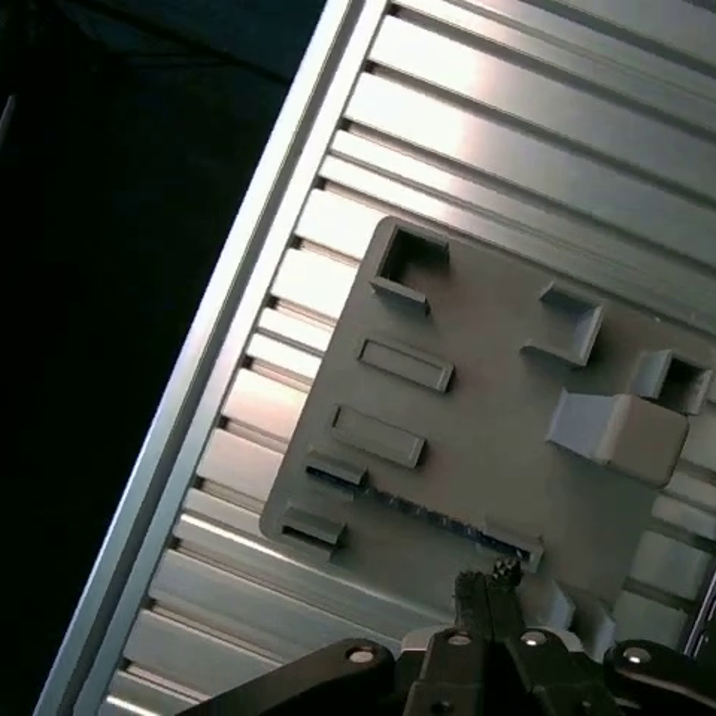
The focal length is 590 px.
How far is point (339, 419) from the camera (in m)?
0.345
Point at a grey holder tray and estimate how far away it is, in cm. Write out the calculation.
Position in the image: (451, 451)
Edge pixels: (320, 371), (651, 504)
Size in pixels = √((651 - 320)² + (504 - 371)²) = 357 px
Actual size ≈ 21.5 cm
Distance = focal length × actual size / size in pixels = 590 × 21.5 / 357 = 35.5 cm
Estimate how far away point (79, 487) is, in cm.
115.6
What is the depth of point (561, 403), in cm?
35.4
